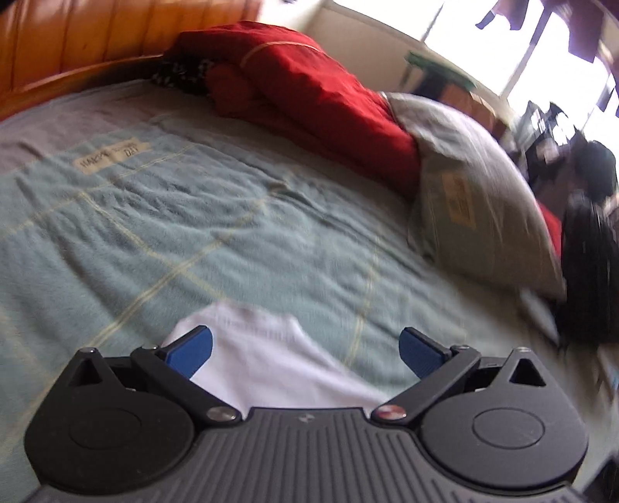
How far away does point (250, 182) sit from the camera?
380 mm

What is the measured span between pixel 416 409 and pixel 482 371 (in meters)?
0.034

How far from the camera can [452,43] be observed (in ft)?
4.906

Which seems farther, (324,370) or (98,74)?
(98,74)

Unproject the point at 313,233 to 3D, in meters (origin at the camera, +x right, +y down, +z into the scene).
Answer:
(0.009, -0.035, 0.354)

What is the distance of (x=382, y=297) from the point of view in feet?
1.056

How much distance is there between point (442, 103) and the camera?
1309 mm

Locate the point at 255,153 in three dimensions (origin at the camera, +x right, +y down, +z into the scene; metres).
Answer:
(-0.085, -0.180, 0.452)

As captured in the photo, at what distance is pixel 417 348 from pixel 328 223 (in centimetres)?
28.4

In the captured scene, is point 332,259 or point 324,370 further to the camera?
point 332,259

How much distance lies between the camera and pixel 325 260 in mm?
326

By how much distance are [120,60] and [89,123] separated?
285 mm

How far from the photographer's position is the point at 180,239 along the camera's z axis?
0.852 ft

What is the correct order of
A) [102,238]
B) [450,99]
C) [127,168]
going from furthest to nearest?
1. [450,99]
2. [127,168]
3. [102,238]

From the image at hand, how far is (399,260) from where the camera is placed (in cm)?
39.4

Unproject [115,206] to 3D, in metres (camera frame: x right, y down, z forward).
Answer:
(-0.200, -0.058, 0.251)

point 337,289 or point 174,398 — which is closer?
point 174,398

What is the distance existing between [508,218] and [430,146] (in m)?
0.220

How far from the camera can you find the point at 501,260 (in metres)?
0.455

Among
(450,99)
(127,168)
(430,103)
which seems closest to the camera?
(127,168)

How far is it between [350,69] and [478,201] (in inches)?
74.32

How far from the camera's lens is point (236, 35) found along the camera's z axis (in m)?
0.463

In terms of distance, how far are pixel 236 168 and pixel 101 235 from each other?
22.5 cm
